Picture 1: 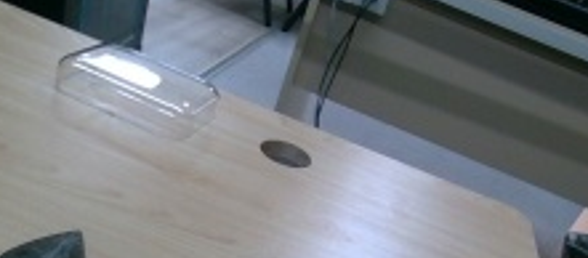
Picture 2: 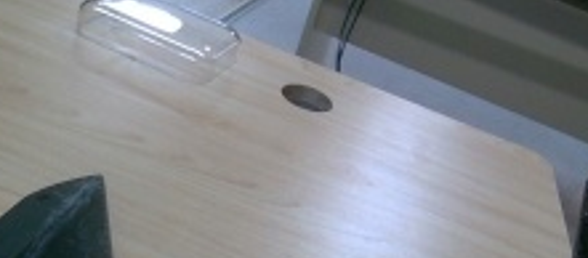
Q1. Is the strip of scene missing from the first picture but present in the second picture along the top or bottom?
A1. bottom

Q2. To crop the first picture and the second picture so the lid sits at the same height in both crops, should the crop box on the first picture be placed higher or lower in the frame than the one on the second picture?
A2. lower

